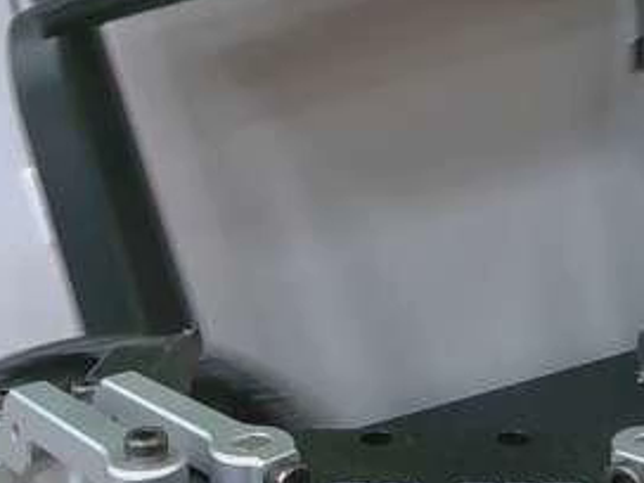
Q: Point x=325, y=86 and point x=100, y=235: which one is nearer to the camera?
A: point x=100, y=235
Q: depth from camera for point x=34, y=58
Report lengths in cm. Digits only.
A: 65.5
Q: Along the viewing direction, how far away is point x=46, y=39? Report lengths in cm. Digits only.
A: 65.4
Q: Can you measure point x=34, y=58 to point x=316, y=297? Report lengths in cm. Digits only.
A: 42.5
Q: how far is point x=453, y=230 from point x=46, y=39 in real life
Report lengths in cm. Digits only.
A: 46.9
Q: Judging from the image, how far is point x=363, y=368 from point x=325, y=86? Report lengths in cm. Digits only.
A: 30.7
